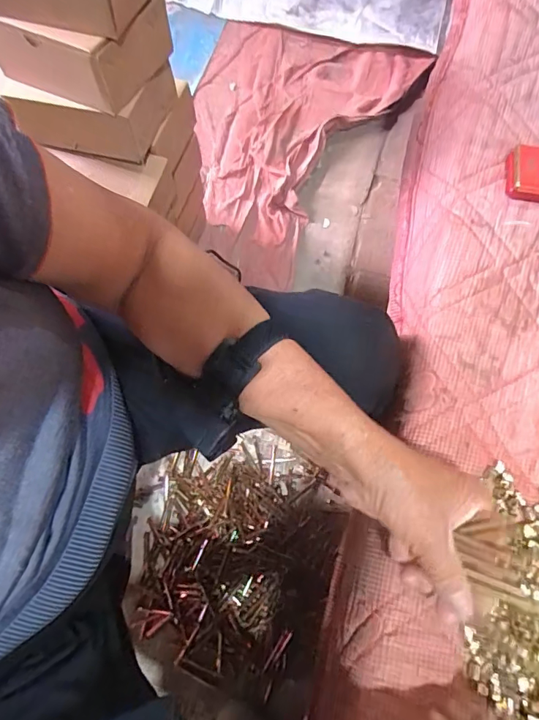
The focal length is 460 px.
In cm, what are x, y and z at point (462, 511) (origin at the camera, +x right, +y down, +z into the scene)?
(12.5, 9.9, 30.9)

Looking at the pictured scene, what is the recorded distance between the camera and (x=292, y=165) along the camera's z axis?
0.99 metres

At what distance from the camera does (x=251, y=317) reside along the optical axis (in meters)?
0.35

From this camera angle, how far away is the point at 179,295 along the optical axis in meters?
0.35

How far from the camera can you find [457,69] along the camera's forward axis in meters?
0.52

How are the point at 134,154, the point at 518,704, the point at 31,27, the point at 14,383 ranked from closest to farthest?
the point at 14,383, the point at 518,704, the point at 31,27, the point at 134,154

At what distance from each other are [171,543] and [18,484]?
53.9cm

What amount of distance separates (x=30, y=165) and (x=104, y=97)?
0.32 meters

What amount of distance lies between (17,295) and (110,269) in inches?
2.48

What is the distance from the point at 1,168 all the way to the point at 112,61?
0.33 metres

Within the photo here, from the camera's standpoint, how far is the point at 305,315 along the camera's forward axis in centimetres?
37.8

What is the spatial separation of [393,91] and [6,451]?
109.7 centimetres

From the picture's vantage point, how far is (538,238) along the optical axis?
0.44 m

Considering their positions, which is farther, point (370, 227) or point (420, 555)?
point (370, 227)

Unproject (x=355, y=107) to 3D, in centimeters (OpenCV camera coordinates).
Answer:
(19.3, -57.0, 102.8)

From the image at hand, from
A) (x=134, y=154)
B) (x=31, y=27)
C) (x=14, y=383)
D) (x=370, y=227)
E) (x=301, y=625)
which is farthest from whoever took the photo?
(x=370, y=227)

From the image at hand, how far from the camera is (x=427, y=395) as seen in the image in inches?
15.84

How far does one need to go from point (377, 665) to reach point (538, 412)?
23.8 centimetres

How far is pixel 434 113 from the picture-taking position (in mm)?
522

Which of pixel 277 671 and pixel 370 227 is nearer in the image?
pixel 277 671

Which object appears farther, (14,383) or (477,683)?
(477,683)

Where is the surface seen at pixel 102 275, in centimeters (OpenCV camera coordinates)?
(-11.9, -6.0, 31.7)

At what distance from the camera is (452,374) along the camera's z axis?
1.331 feet
